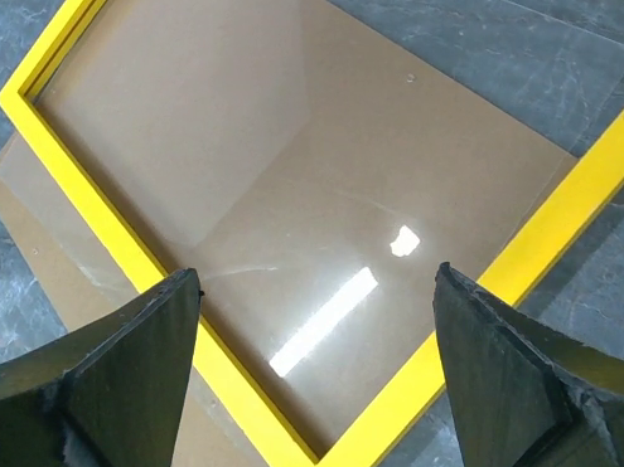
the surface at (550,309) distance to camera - 0.268 m.
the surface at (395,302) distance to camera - 0.301 m.
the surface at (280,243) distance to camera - 0.341 m.
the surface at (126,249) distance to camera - 0.370 m.
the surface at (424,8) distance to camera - 0.332 m.
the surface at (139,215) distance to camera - 0.400 m.
